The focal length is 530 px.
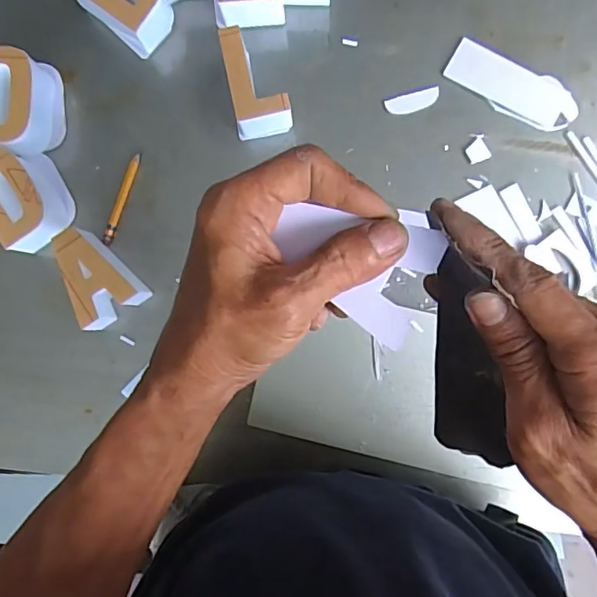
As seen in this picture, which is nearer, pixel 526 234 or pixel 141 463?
pixel 141 463

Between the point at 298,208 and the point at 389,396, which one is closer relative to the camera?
the point at 298,208

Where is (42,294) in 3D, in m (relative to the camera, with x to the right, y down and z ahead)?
(-0.247, -0.003, 0.509)

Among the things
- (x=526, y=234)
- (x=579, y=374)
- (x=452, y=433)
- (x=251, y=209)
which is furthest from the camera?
(x=526, y=234)

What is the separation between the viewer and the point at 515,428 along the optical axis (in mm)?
218

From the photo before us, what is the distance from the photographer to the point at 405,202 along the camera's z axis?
486 mm

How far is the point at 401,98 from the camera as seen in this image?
1.596 ft

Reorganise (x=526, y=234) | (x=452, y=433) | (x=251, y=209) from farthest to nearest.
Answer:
(x=526, y=234)
(x=452, y=433)
(x=251, y=209)

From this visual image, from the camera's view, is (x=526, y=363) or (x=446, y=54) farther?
(x=446, y=54)

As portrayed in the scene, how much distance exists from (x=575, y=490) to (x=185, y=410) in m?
0.168

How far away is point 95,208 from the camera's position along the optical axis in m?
0.501

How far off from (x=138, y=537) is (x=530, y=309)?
0.704 ft

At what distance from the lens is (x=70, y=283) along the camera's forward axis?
45.9 centimetres

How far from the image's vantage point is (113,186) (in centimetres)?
50.1

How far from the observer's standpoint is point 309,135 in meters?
0.495

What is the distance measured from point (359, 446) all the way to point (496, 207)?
0.821 ft

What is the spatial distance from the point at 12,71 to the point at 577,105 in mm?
503

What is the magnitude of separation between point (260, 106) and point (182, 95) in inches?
4.05

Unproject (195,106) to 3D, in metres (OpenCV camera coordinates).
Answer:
(-0.099, -0.184, 0.507)

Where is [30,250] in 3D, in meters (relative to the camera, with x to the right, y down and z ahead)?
(-0.251, -0.045, 0.496)

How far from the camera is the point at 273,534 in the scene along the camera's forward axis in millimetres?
310

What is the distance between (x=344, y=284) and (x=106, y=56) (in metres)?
0.413

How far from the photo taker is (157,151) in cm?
50.1
